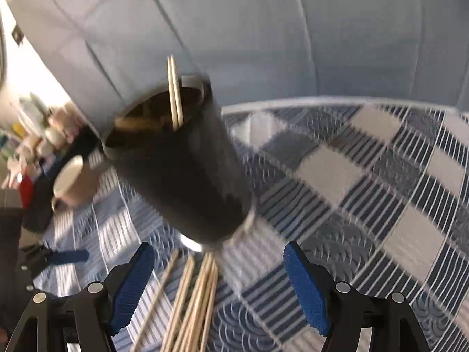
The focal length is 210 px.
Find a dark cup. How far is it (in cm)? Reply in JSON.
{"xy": [189, 170], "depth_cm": 15.6}
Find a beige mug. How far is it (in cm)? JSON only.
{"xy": [76, 184], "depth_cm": 37.5}
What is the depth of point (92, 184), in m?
0.418
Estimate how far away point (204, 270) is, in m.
0.240
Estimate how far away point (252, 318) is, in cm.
19.1
